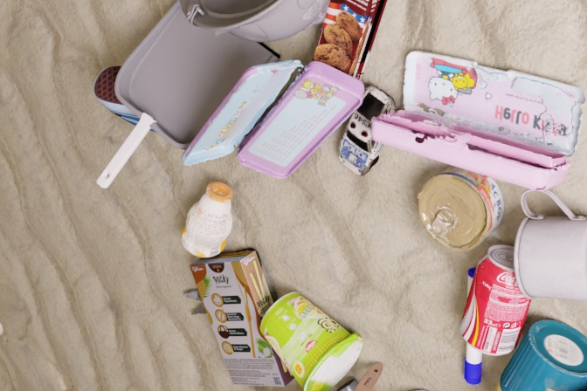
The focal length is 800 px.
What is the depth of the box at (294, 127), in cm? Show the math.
Opposite edges: (343, 71), (258, 172)
True span ~ 14.9 cm
Span in pixels = sqrt((343 - 258)**2 + (172 - 71)**2) = 132 px
Depth = focal length * true span / span in pixels = 800 * 14.9 / 132 = 90.3 cm
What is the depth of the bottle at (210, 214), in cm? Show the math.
Opposite edges: (221, 181), (200, 258)
True span ~ 10.8 cm
Span in pixels = sqrt((221 - 200)**2 + (258 - 181)**2) = 80 px
Depth = focal length * true span / span in pixels = 800 * 10.8 / 80 = 108.0 cm
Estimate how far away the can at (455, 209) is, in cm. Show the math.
Opposite edges: (417, 209), (504, 209)
True span ~ 9.3 cm
Span in pixels = 504 - 417 = 87 px
Depth = focal length * true span / span in pixels = 800 * 9.3 / 87 = 85.5 cm
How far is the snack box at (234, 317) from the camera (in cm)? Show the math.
Opposite edges: (223, 252), (272, 387)
True span ~ 19.9 cm
Span in pixels = sqrt((272 - 223)**2 + (387 - 252)**2) = 144 px
Depth = focal length * true span / span in pixels = 800 * 19.9 / 144 = 110.6 cm
